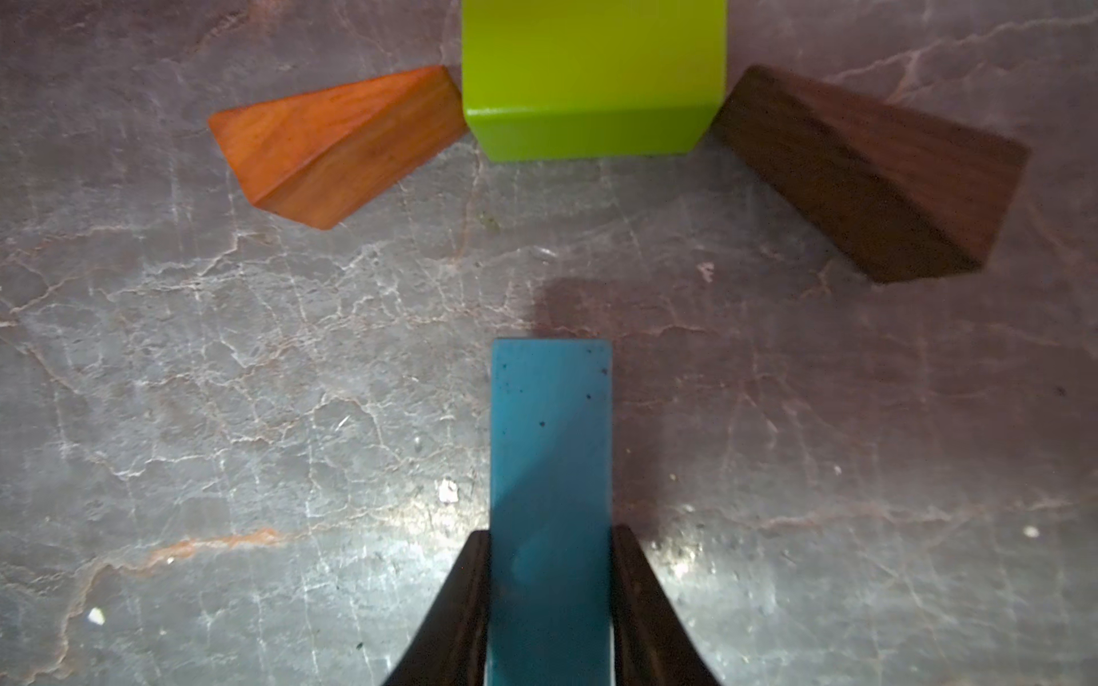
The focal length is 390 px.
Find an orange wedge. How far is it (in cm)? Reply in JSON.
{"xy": [338, 142], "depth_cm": 9.6}
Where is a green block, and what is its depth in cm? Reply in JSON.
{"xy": [595, 78], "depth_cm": 8.9}
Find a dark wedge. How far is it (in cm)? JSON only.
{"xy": [867, 178], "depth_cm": 8.8}
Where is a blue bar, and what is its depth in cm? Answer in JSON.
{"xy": [549, 439], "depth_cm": 9.1}
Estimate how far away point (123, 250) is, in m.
0.136
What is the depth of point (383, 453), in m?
0.128
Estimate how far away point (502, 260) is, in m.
0.122
